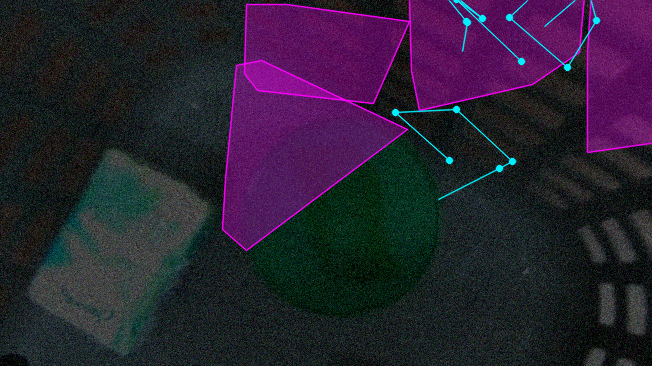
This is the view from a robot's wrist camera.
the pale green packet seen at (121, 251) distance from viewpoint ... 10 in
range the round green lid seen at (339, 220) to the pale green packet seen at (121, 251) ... 5 in
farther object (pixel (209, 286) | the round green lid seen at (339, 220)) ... pixel (209, 286)
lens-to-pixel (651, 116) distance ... 6 in
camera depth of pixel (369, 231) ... 7 in
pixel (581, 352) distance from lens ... 10 in
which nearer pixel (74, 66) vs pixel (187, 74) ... pixel (74, 66)
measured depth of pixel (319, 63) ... 10 in
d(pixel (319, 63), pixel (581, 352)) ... 6 in
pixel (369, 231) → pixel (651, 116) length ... 3 in
